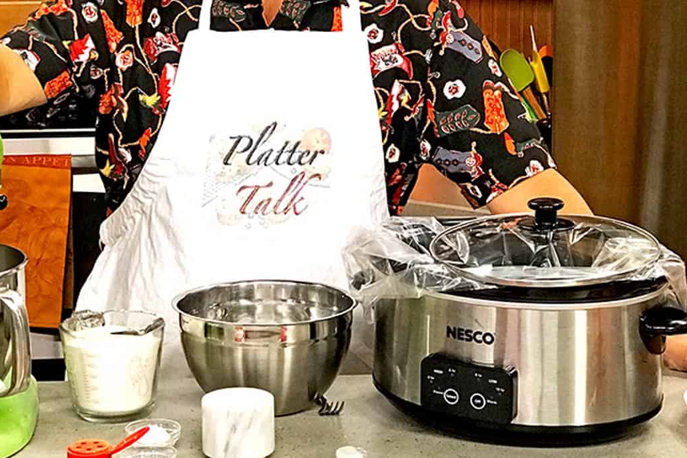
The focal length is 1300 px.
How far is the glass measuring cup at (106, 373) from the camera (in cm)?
133.1
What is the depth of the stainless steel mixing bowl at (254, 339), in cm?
133.2
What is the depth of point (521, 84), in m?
2.994
